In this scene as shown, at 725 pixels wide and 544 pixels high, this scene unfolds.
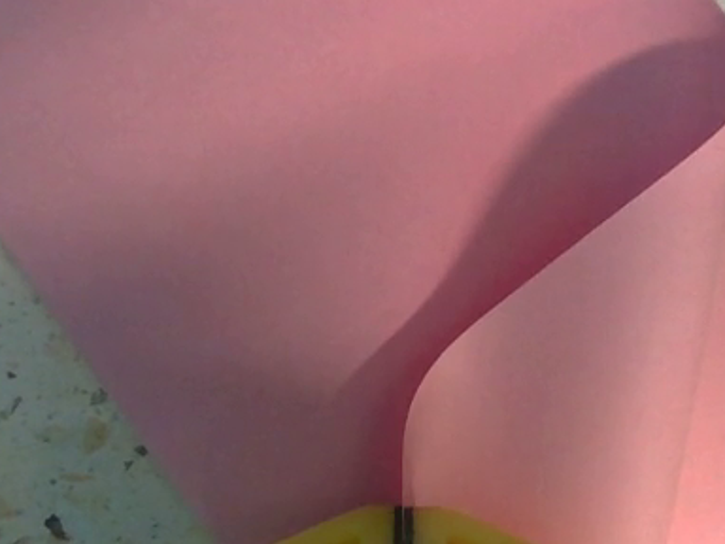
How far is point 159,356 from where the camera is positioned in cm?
9.3

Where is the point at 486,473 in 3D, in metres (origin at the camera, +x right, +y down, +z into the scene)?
(0.016, 0.026, 0.096)

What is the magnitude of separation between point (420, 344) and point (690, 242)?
40mm

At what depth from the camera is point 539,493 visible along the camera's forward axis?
0.317ft

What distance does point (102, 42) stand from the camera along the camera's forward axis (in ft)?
0.299

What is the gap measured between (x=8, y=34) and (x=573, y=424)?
86mm

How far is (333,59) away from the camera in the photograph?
9.5 centimetres

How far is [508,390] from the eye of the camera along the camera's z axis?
0.315ft

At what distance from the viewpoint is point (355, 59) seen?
96 mm

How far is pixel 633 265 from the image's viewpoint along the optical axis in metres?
0.098

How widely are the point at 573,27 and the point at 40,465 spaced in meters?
0.090

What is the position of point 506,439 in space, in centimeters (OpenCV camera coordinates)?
(1.9, 2.2, 9.6)

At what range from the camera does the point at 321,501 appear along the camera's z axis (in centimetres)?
9.6

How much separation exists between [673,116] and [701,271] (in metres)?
0.022

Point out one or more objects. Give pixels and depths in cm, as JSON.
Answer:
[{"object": "sheet", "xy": [263, 110], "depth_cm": 9.4}]
